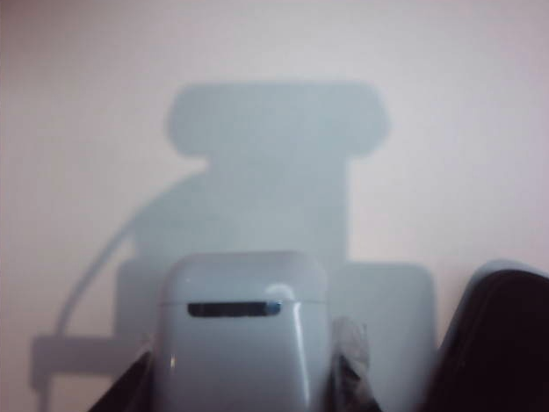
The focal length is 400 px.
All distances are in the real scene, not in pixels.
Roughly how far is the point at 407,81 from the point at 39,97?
149mm

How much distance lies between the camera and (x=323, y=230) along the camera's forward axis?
0.152 m

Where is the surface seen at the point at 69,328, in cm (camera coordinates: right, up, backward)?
(-8.0, -4.8, -15.8)

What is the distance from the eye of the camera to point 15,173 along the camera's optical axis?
16.5 centimetres

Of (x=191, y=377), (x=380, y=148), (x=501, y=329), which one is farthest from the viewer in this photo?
(x=380, y=148)

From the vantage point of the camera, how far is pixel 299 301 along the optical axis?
0.094 metres

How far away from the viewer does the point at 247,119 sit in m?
0.159

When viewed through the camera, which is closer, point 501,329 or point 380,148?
point 501,329

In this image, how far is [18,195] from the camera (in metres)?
0.164

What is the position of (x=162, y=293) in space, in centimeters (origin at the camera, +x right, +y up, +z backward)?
(-2.7, -2.2, -9.9)

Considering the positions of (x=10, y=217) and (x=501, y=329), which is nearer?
(x=501, y=329)

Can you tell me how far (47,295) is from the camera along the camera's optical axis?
0.160m

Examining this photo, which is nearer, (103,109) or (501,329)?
(501,329)

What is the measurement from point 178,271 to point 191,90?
0.289 feet

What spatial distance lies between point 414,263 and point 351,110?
6.3 centimetres

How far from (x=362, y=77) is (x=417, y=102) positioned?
0.023 metres

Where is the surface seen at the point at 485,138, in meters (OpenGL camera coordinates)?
(0.079, 0.025, -0.150)

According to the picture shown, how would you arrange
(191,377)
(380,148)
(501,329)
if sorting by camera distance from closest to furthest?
(191,377) < (501,329) < (380,148)

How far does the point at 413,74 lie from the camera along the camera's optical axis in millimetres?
154

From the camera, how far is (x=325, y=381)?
91mm

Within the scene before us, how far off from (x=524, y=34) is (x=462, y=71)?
0.028 meters

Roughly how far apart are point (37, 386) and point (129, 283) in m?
0.054

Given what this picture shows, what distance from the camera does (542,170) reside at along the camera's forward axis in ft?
0.483
